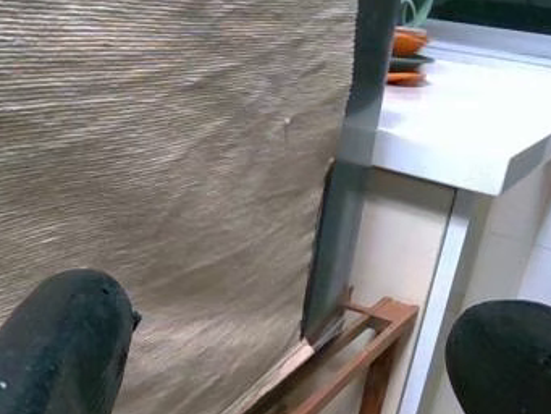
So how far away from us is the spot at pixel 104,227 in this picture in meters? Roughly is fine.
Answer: 0.24 metres
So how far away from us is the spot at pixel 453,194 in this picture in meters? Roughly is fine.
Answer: 0.57 metres
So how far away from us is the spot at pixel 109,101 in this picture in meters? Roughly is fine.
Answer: 0.22 metres
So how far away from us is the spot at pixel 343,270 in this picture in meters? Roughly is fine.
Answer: 0.48 metres
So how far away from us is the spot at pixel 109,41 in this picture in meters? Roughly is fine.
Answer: 0.22 metres
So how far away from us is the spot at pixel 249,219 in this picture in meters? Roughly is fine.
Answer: 0.32 metres
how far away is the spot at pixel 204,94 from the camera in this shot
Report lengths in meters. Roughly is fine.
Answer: 0.27 metres
